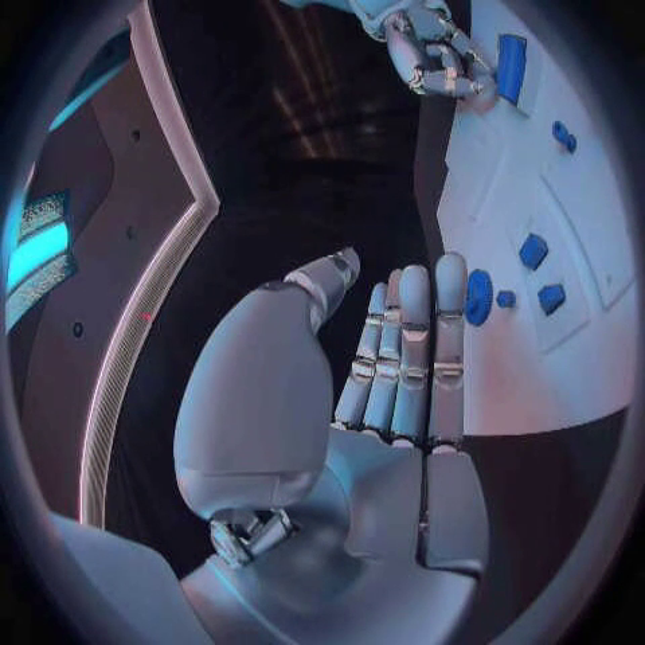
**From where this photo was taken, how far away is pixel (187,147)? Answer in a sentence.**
The z-distance from the camera to pixel (187,147) is 115.9 cm.

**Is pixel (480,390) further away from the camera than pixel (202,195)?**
No

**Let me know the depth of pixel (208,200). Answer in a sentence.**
The image puts pixel (208,200) at a depth of 144.5 cm.

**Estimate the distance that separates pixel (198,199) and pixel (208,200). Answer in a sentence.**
Measured in 3D, the distance from pixel (198,199) to pixel (208,200) is 11.5 cm.

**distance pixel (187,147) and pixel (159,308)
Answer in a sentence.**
The straight-line distance between pixel (187,147) and pixel (159,308) is 126.2 cm.

